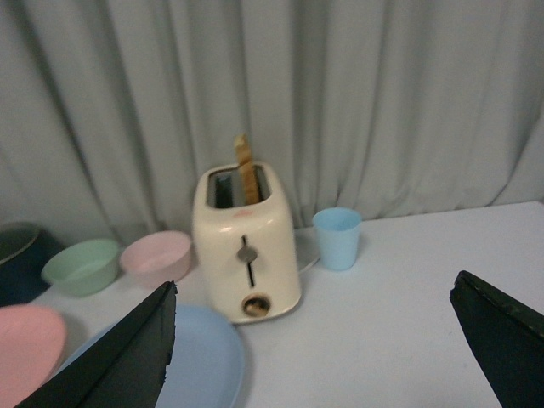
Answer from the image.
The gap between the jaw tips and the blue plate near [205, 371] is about 36cm.
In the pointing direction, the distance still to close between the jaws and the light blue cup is 35cm.
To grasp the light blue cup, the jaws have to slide right.
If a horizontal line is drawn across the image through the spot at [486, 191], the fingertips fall below it.
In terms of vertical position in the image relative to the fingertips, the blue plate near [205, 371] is further down.
